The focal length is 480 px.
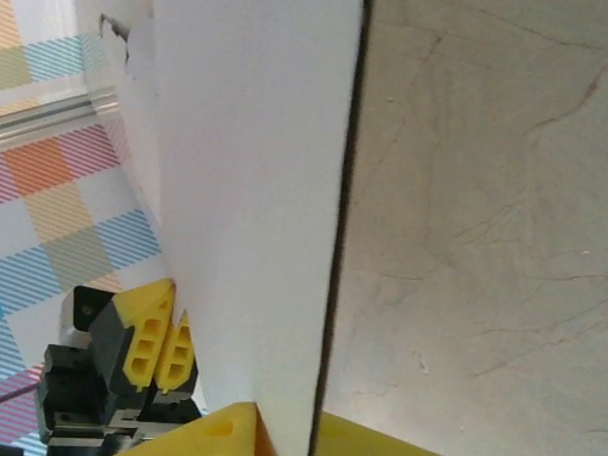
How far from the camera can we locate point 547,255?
0.548ft

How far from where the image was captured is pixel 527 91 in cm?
15.2

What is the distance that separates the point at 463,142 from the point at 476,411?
0.13m

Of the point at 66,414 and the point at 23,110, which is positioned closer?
the point at 66,414

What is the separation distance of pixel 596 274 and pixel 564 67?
0.209ft

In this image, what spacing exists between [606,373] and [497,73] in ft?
0.35

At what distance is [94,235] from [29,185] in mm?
134

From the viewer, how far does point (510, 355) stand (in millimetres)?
197

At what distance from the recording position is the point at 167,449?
70 millimetres

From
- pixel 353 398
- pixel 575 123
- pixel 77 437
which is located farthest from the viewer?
pixel 353 398

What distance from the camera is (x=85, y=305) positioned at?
32.8 centimetres

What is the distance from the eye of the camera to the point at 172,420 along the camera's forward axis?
0.29m

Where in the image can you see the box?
(247, 138)

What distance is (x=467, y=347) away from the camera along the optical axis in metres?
0.22

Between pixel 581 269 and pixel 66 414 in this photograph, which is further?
pixel 66 414

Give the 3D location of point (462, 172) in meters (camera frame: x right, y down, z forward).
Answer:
(0.059, -0.021, 0.184)

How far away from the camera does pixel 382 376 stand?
0.29 m

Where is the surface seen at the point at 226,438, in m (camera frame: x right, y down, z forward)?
(-0.012, 0.034, 0.074)
